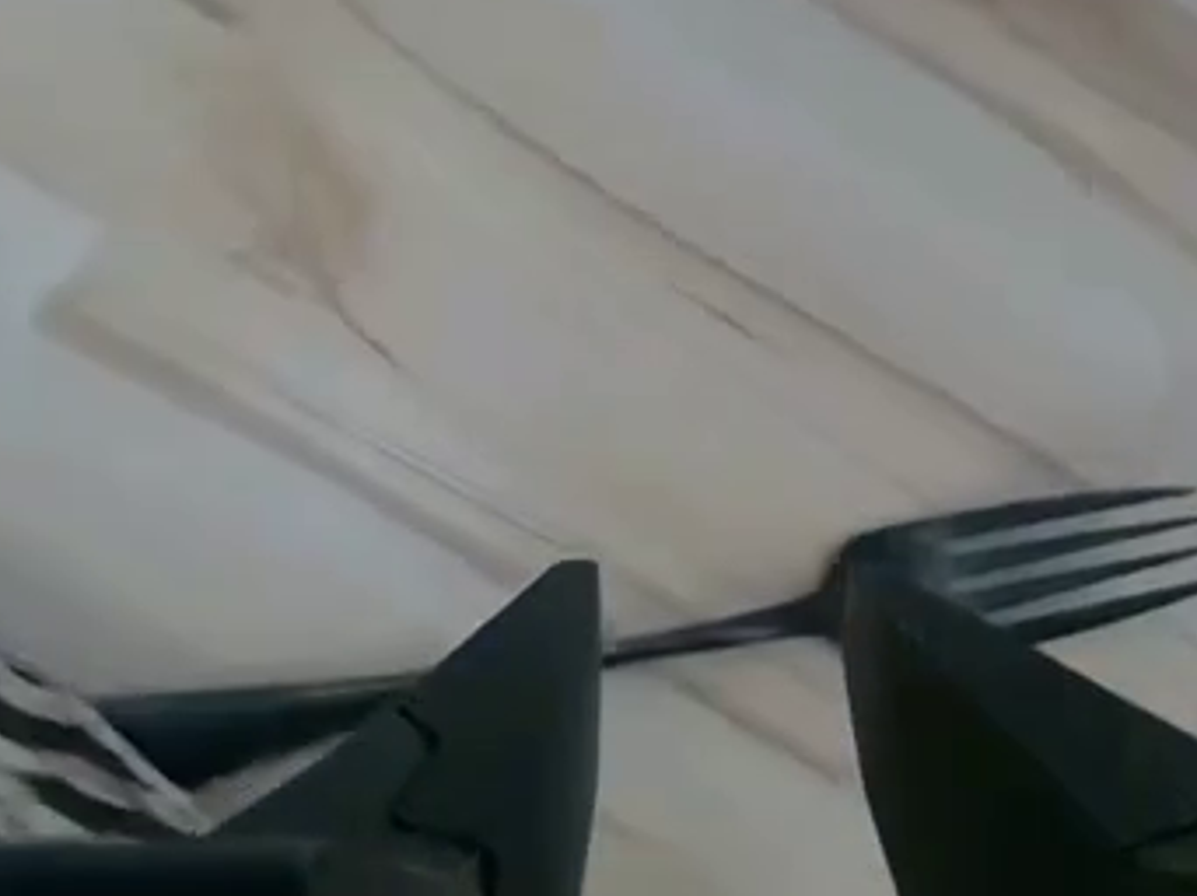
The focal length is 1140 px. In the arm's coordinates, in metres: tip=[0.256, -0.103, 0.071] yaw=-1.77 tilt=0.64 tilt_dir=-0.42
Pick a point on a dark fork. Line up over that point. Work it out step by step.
Dark fork: pixel (1034, 558)
Where the gripper would land: (605, 652)
Error right in the image ≈ 0.075 m
Error up in the image ≈ 0.017 m
Image right, in the arm's axes = (cos(yaw), sin(yaw)) = (cos(-1.77), sin(-1.77)) = (-0.198, -0.980)
Image up, in the arm's axes = (-sin(yaw), cos(yaw)) = (0.980, -0.198)
Move = error right · image right + error up · image up = 0.075 · (-0.198, -0.980) + 0.017 · (0.980, -0.198) = (0.002, -0.077) m
Goal = tip + move = (0.256, -0.103) + (0.002, -0.077) = (0.258, -0.180) m
Length of the move = √(0.002² + (-0.077)²) = 0.077 m
Lined up already (within 0.02 m)? 0.077 ≥ 0.02, so no
